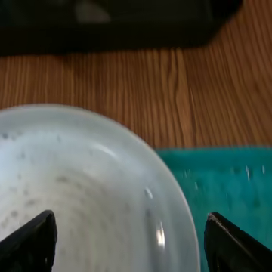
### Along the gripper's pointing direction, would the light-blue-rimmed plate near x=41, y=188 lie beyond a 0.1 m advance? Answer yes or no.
No.

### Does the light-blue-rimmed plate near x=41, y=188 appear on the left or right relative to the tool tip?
left

